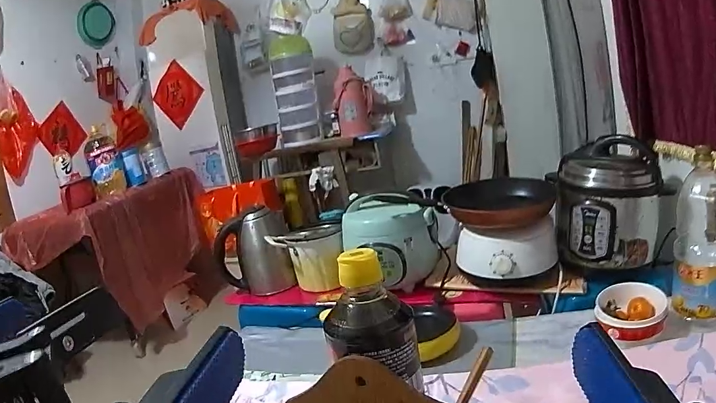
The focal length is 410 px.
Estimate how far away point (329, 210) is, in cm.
209.1
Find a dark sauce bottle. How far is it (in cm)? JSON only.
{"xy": [369, 323], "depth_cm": 29.7}
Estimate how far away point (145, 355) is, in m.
1.559
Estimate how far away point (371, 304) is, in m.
0.304
